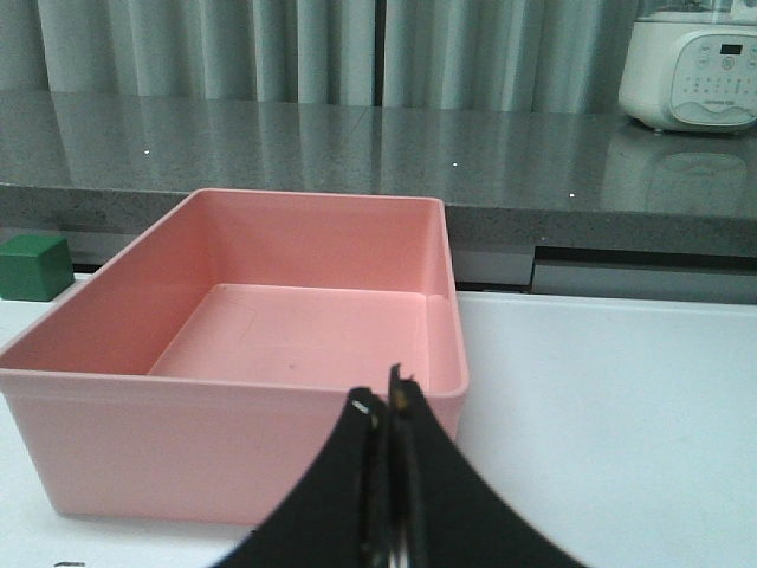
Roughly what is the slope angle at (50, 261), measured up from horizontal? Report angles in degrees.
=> 88 deg
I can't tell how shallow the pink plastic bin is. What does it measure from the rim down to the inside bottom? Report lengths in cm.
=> 9.8 centimetres
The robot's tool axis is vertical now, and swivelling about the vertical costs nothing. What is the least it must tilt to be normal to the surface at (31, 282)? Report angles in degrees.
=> 89 deg
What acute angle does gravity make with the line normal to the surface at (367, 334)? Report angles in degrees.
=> 1 deg
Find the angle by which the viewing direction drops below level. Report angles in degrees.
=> 26 deg
